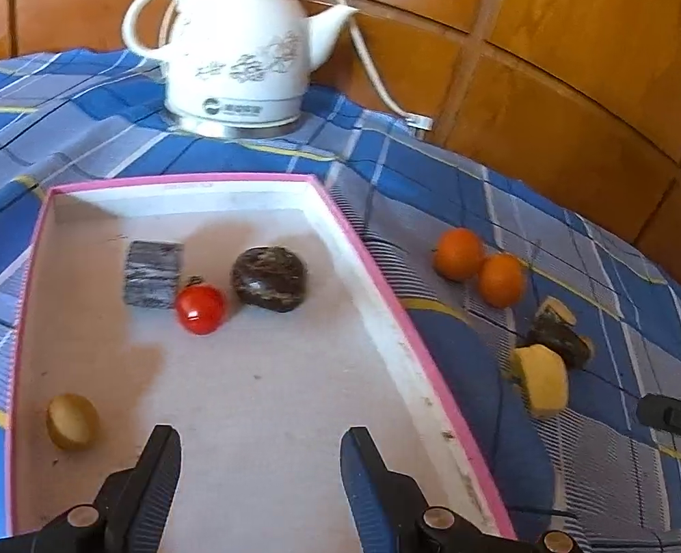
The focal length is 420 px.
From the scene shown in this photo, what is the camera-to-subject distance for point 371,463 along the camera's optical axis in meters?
0.097

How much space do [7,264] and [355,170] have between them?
1.008 ft

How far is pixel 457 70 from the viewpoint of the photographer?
510mm

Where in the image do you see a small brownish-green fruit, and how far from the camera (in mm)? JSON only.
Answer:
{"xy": [72, 422], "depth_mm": 135}

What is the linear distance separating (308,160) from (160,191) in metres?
0.148

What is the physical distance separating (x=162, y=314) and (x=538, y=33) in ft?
1.832

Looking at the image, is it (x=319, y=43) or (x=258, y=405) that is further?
(x=319, y=43)

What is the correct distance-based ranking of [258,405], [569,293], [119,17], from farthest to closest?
[119,17] > [569,293] > [258,405]

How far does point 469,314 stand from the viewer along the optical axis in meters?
0.294

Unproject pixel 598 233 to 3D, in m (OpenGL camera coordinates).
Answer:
(0.387, 0.074, -0.538)

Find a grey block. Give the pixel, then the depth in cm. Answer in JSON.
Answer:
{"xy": [153, 272], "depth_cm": 19.0}

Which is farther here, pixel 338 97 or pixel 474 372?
pixel 338 97

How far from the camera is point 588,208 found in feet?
1.898

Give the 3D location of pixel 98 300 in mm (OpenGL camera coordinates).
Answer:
(-131, -11, -203)

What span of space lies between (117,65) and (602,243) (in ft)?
2.467

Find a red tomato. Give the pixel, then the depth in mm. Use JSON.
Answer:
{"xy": [201, 307], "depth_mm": 196}

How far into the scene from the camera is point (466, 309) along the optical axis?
297 mm

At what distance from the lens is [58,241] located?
22.1 centimetres

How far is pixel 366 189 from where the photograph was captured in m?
0.360

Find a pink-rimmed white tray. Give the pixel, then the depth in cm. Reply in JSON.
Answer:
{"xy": [330, 351], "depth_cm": 22.5}

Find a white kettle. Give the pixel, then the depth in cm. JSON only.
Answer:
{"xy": [238, 50], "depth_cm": 34.1}

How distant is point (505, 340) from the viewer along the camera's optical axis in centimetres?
28.9
